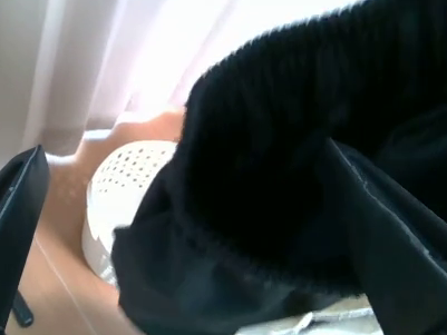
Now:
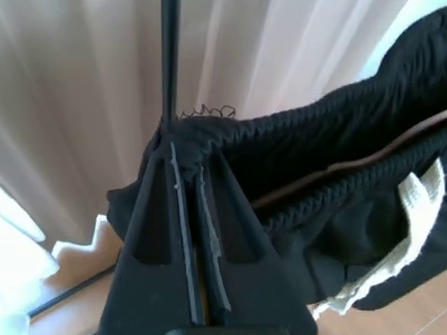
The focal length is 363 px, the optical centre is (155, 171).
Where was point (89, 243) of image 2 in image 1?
out of view
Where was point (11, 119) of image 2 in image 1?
out of view
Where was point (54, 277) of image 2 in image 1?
out of view
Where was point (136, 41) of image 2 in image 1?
out of view
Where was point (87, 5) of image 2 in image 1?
out of view
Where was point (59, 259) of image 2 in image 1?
out of view
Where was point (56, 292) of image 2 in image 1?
out of view
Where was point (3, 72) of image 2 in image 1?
out of view
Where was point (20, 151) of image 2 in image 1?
out of view
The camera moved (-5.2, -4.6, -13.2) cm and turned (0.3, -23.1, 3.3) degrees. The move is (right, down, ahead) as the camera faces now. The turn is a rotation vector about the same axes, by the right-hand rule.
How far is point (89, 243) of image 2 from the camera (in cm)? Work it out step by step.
In image 1: out of view, so can't triangulate
Estimated depth ≈ 133.2 cm
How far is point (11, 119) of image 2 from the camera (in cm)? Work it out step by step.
In image 1: out of view, so can't triangulate
Estimated depth ≈ 65.8 cm
